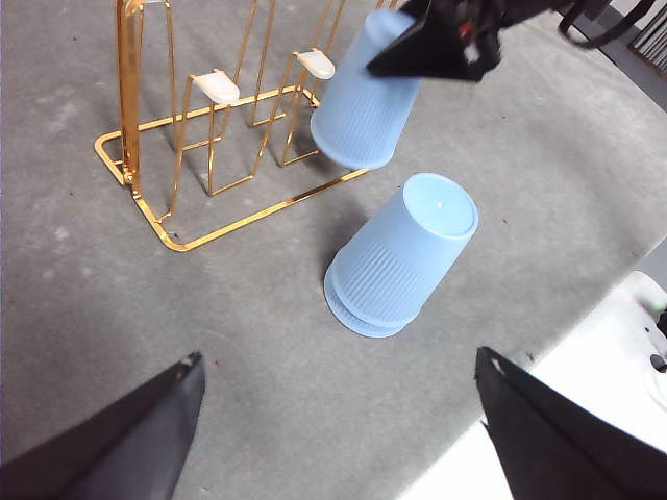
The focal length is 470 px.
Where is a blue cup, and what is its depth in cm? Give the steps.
Position in the image: (380, 278)
Opposite edges: (367, 222), (435, 286)
Size in pixels = sqrt((435 - 367)**2 + (286 - 222)**2) = 93 px
Actual size ~ 6.9 cm
Depth = focal length * actual size / size in pixels = 470 * 6.9 / 93 = 34.9 cm
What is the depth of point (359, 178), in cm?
48.5
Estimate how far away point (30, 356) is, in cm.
30.1
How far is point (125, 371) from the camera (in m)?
0.315
